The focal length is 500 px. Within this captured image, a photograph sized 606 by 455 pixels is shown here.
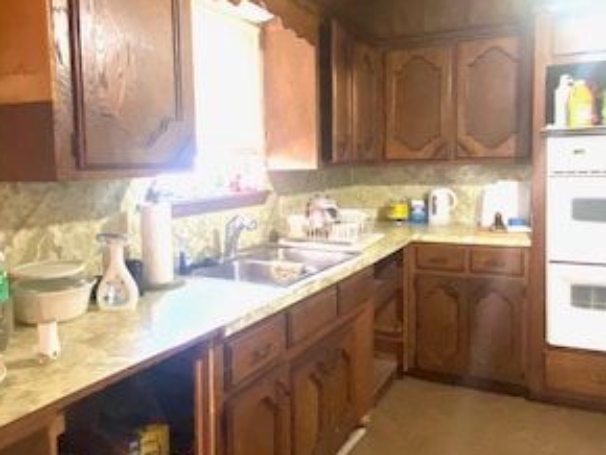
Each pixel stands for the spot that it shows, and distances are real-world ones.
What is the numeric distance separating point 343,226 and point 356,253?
11.9 inches

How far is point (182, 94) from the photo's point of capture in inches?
64.4

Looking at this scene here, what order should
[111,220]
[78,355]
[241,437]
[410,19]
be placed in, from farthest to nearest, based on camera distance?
[410,19] → [111,220] → [241,437] → [78,355]

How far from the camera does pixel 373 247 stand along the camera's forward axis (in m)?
2.58

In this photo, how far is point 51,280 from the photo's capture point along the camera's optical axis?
4.57 ft

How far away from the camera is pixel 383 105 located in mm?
3253

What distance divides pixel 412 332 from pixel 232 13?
2.07m

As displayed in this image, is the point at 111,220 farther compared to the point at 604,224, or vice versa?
the point at 604,224

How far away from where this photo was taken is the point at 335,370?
2076mm

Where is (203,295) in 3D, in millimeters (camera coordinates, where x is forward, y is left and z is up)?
(1679, 337, -219)

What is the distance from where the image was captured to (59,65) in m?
1.26

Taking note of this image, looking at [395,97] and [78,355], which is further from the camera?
[395,97]

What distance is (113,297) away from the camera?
1.53m

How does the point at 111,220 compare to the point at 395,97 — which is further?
the point at 395,97

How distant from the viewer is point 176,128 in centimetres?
162

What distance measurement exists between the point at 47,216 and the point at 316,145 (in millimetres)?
1463

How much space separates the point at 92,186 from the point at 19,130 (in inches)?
16.5

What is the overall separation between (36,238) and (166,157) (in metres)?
0.47

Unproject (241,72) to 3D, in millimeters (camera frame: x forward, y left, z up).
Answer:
(2483, 320, 803)

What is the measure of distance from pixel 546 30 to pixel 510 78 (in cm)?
39

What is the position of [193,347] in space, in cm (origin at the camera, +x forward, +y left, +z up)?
(134, 29, -31)

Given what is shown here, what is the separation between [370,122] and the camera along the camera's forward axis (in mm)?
3169

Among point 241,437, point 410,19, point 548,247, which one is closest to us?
point 241,437
